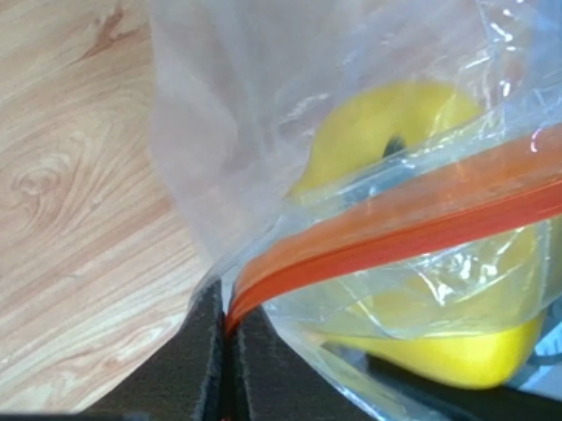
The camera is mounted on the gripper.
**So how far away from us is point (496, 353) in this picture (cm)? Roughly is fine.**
Roughly 17 centimeters.

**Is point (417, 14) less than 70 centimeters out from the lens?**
Yes

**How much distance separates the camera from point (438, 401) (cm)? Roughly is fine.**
Its depth is about 18 centimeters.

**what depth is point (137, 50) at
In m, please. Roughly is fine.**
The camera is 0.26 meters from point (137, 50).

